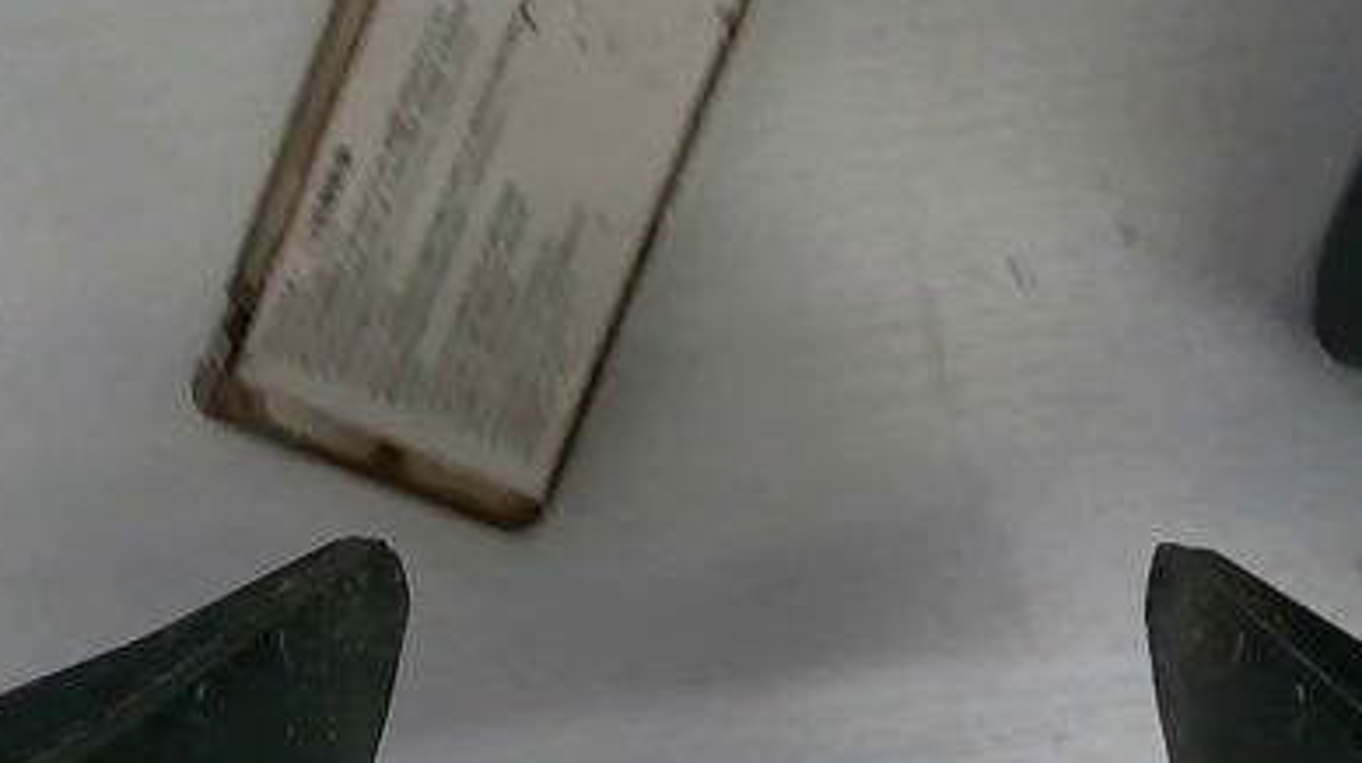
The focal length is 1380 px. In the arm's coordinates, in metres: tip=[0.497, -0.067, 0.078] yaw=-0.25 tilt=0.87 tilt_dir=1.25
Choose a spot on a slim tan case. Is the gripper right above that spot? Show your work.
Slim tan case: at (537, 43)
Where the gripper would land: (754, 530)
Offset right in the image ≈ -0.030 m
Offset up in the image ≈ 0.068 m
Image right, in the arm's axes = (cos(yaw), sin(yaw)) = (cos(-0.25), sin(-0.25)) = (0.969, -0.247)
Image up, in the arm's axes = (-sin(yaw), cos(yaw)) = (0.247, 0.969)
Move = offset right × image right + offset up × image up = -0.030 × (0.969, -0.247) + 0.068 × (0.247, 0.969) = (-0.012, 0.073) m
Target = tip + move = (0.497, -0.067) + (-0.012, 0.073) = (0.485, 0.006) m
Distance to move = √((-0.012)² + 0.073²) = 0.074 m
Lined up (within 0.02 m)? 0.074 ≥ 0.02, so no
